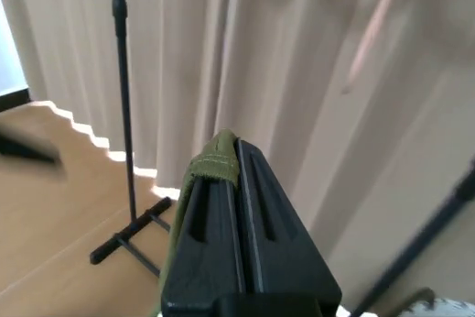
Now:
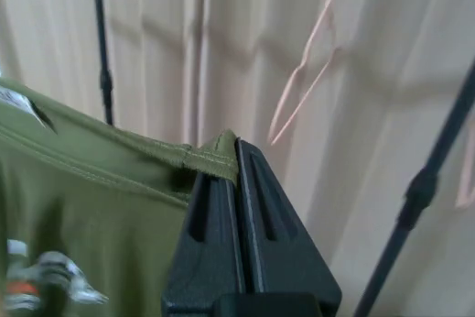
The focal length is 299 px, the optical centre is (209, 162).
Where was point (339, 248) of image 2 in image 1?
[357, 211]
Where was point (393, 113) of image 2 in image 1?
[455, 67]
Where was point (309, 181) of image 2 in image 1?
[338, 139]
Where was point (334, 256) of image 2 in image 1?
[350, 218]
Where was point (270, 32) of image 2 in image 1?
out of view
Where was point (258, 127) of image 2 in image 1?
[290, 74]
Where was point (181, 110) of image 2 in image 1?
[203, 47]
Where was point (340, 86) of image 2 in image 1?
[397, 30]
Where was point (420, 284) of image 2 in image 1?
[442, 256]
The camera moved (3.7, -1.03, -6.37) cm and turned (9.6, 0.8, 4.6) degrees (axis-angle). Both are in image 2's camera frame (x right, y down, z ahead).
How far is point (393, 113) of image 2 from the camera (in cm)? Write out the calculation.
Match in image 1: (455, 67)
Lens distortion: too large to triangulate
Estimated depth ~ 61.8 cm
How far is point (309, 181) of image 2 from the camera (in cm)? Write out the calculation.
Match in image 1: (338, 139)
Lens distortion: small
With the camera's turn undone = (338, 139) rotated by (-9.6, -0.8, -4.6) degrees = (333, 179)
Shift in x = 333 - 309 = 24 px
Pixels from centre = 333 - 209 = 124 px
Depth = (focal length * move right - pixels from centre * move ahead) / shift = (299 * 3.7 - 124 * (-6.37)) / 24 = (1106.3 - (-789.88)) / 24 = 1896.18 / 24 = 79.0 cm
